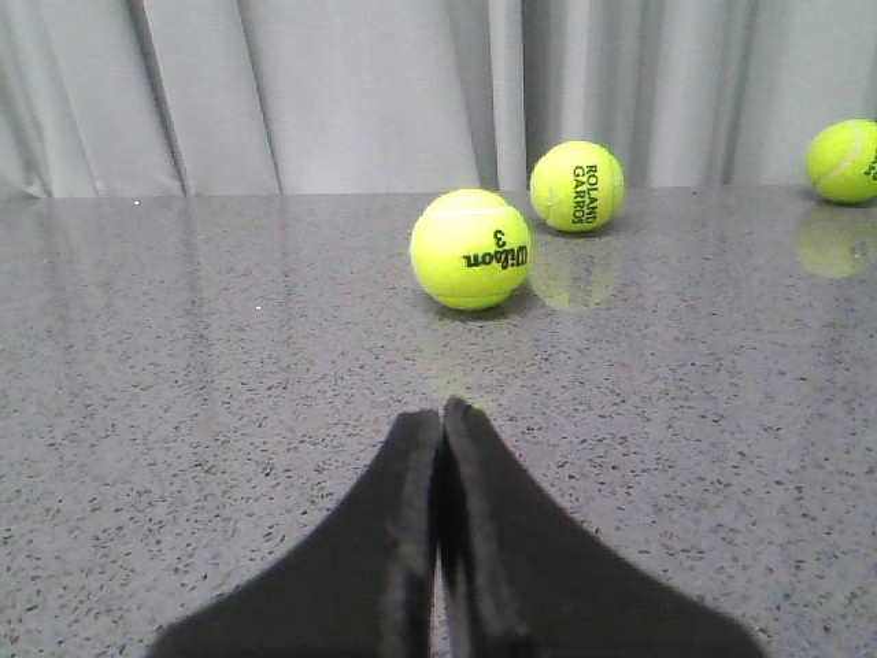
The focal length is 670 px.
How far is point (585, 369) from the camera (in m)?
0.318
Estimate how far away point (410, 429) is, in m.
0.111
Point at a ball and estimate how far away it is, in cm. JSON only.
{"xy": [470, 239], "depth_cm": 34.6}
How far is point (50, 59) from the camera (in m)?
0.624
